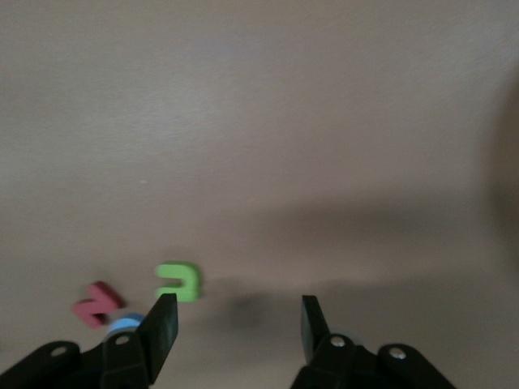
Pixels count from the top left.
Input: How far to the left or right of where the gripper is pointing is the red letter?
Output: 9.1 cm to the left
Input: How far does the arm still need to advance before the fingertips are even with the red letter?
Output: 3.0 cm
